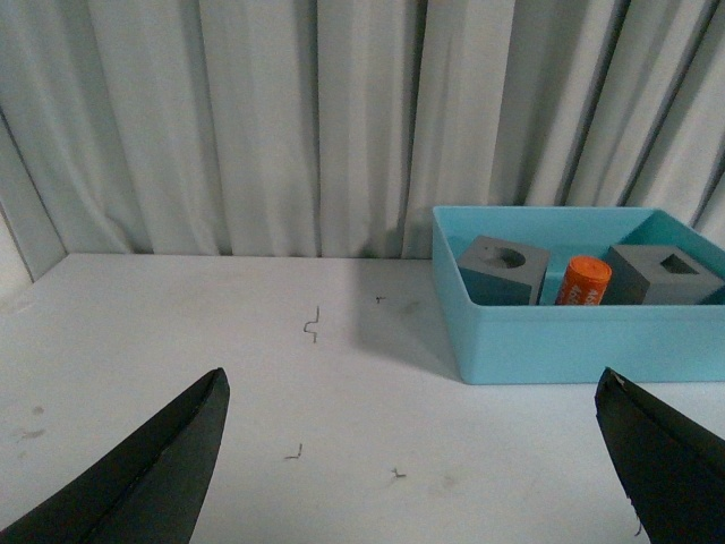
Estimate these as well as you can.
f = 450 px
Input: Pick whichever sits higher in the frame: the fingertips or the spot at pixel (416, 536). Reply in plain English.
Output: The fingertips are higher in the frame.
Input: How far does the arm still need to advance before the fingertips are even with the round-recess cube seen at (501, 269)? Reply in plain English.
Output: Measured along the approach axis, the fingertips are short of the round-recess cube seen at (501, 269) by 35.8 cm.
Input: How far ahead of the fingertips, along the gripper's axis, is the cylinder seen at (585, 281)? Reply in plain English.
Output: To be level with the cylinder seen at (585, 281), the gripper must still advance 32.0 cm.
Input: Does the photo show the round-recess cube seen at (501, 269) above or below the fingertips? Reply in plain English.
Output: In the photo, the round-recess cube seen at (501, 269) is above the fingertips.
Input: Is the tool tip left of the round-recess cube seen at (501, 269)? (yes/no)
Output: Yes
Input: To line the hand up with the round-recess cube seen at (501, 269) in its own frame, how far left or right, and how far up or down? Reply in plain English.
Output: To center the round-recess cube seen at (501, 269) on the tool axis, the gripper moves 14.5 cm to the right and 17.0 cm down.
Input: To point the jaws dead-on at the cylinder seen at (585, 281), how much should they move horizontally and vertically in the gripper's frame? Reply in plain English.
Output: To line the gripper up with the cylinder seen at (585, 281) in its own frame, it should move 22.0 cm to the right and 16.4 cm down.
